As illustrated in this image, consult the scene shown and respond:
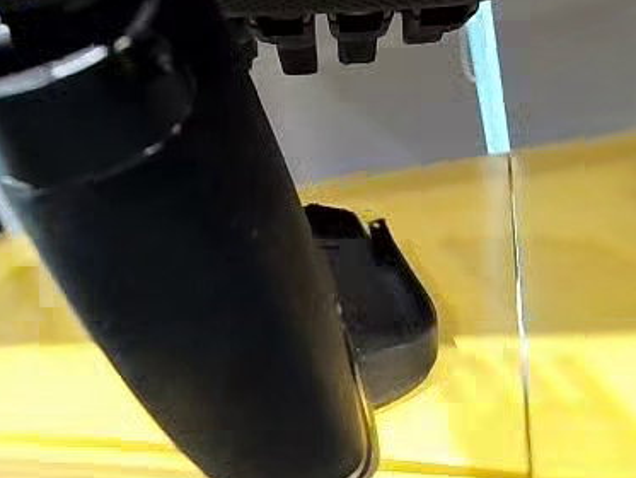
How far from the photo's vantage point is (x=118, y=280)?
0.196 feet

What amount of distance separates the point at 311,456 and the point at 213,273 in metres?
0.037

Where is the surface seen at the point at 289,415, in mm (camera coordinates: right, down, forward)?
(-4, 25, 76)

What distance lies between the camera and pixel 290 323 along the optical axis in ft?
0.237

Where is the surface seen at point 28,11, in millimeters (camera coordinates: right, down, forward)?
(-29, -23, 50)

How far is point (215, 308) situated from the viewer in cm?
6.4

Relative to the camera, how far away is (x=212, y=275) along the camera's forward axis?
63 millimetres

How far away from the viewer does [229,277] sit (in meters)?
0.064

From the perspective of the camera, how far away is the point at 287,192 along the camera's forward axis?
7.0 cm

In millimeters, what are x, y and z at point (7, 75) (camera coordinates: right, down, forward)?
(-31, -16, 50)

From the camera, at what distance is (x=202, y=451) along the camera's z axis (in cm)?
7.9

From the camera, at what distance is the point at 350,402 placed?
0.084 m

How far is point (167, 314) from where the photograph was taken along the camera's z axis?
63 millimetres
